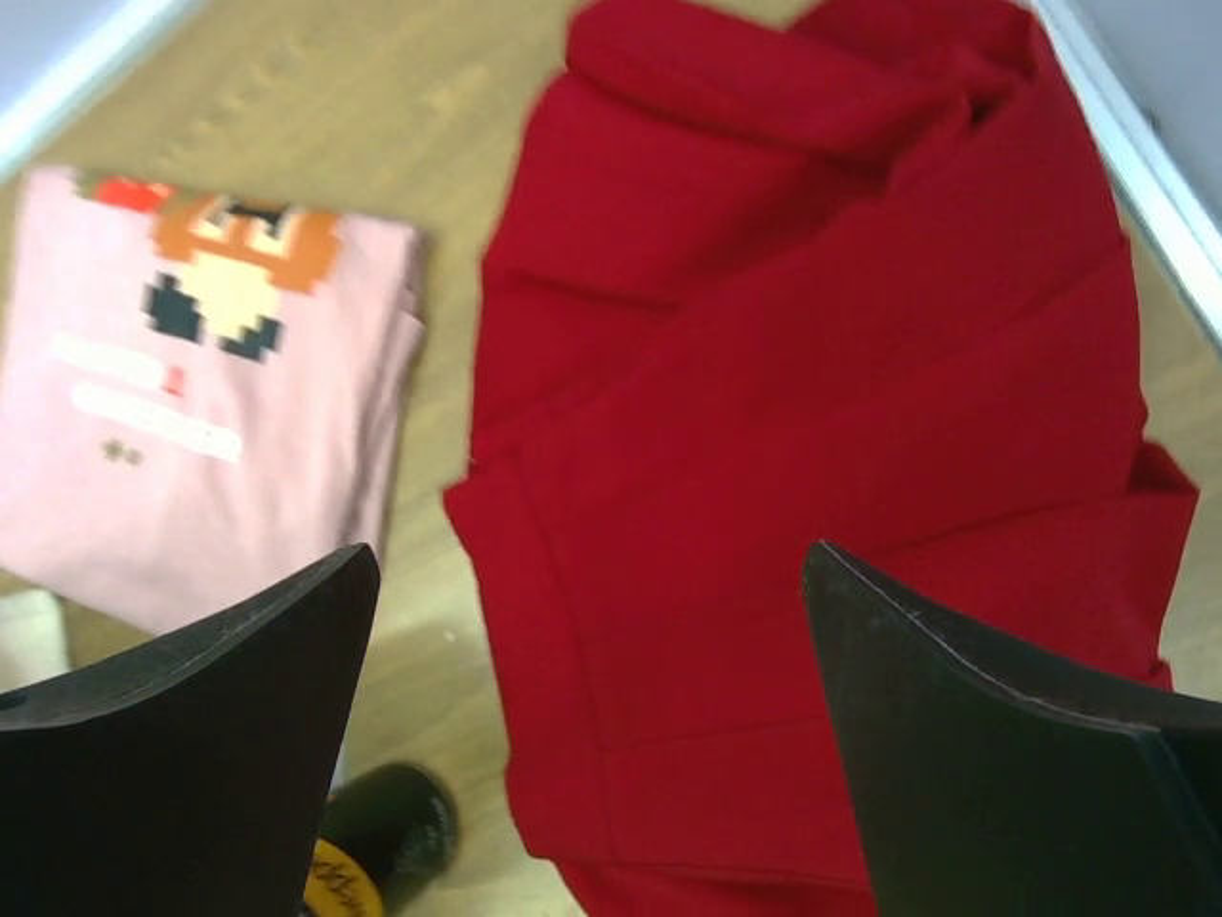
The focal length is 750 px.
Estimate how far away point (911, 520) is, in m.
0.236
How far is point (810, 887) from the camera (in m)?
0.243
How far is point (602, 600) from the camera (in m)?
0.273
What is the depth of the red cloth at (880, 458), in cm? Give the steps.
Actual size ≈ 23.9 cm
Opposite edges: (474, 458), (1169, 458)
Size in pixels = 1169 − 474 = 695 px
Depth = focal length × actual size ÷ size in pixels = 750 × 23.9 ÷ 695 = 25.8 cm
